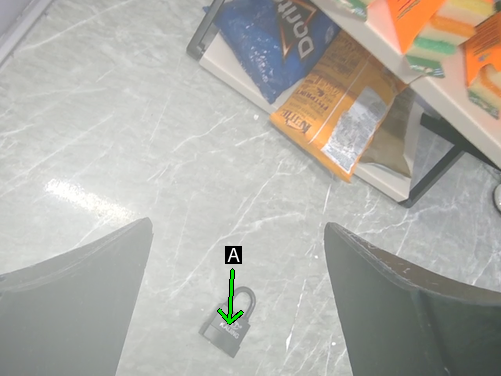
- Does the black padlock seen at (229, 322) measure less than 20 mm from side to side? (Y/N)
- N
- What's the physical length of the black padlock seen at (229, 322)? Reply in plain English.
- My estimate is 91 mm.
